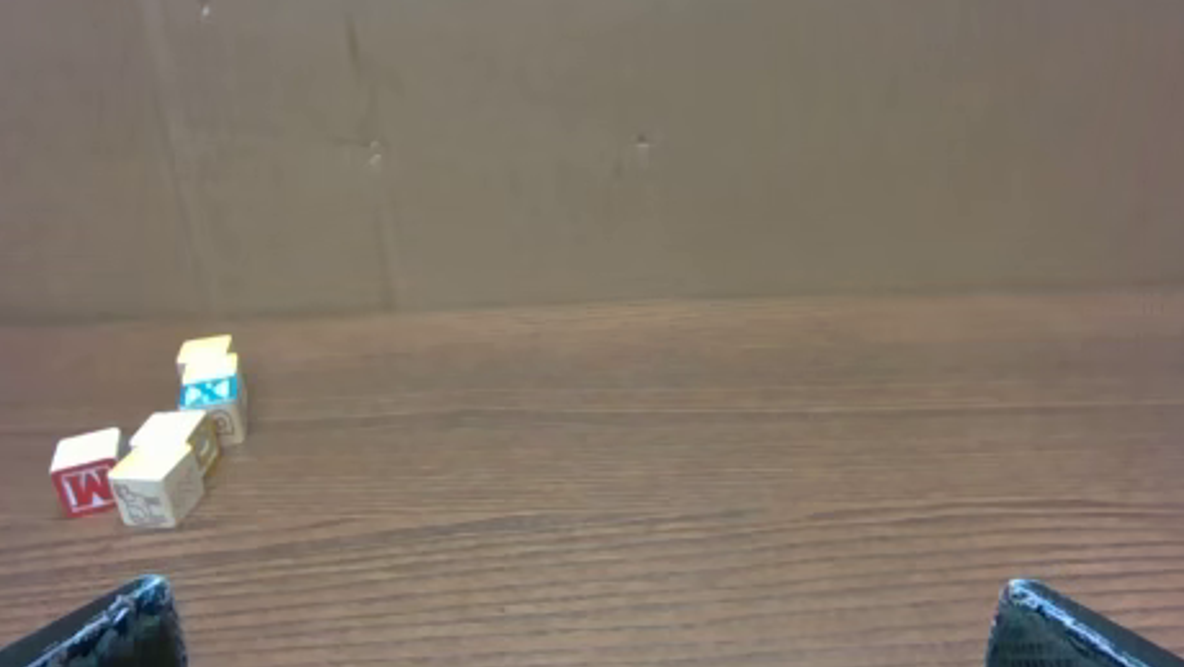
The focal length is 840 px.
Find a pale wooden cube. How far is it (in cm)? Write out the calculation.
Pixel: (155, 475)
Edge pixels: (157, 444), (157, 526)
Span in the image = 526 - 444 = 82 px
Real span ≈ 4.1 cm
Distance = focal length · real span / span in the image = 840 · 4.1 / 82 = 42.0 cm
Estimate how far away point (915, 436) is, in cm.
45.0
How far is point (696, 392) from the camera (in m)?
0.507
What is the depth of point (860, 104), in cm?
56.9
